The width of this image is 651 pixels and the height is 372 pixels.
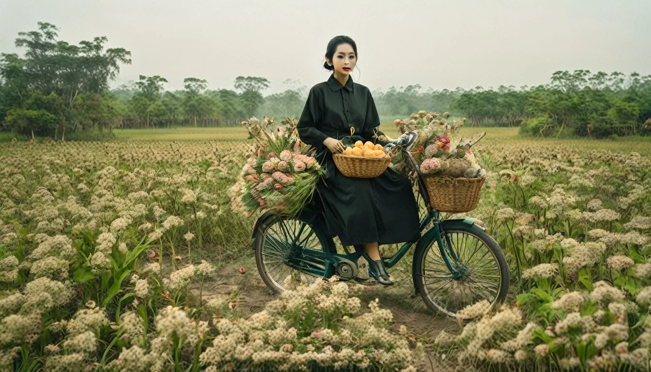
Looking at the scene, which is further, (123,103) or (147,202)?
(123,103)

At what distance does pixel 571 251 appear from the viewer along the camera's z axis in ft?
10.6

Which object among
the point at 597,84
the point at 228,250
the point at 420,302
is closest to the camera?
the point at 420,302

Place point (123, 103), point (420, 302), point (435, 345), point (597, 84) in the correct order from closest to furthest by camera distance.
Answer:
1. point (435, 345)
2. point (420, 302)
3. point (597, 84)
4. point (123, 103)

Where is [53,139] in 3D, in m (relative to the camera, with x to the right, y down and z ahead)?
(-7.68, -1.32, 13.73)

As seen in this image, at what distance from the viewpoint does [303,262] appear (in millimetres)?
3918

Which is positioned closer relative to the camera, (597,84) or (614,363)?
(614,363)

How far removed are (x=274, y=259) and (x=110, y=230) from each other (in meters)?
1.32

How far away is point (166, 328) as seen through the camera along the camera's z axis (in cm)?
233

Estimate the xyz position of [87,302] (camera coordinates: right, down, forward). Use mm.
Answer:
(-1370, 674, 2807)

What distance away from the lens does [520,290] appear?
3762 millimetres

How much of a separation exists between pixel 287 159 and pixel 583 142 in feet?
29.9

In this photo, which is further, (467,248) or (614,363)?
(467,248)

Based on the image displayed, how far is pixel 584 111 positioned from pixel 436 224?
10.6 meters

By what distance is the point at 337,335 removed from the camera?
105 inches

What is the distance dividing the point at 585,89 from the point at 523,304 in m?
11.1

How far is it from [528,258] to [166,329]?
2.92 meters

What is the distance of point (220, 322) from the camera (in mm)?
2613

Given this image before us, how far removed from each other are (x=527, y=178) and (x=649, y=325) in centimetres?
250

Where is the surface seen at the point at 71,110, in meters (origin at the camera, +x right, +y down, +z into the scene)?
(-7.86, -2.35, 15.09)

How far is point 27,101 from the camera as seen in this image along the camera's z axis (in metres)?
12.9

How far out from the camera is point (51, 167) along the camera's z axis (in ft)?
24.9

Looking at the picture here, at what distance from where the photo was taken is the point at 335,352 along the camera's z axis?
251cm
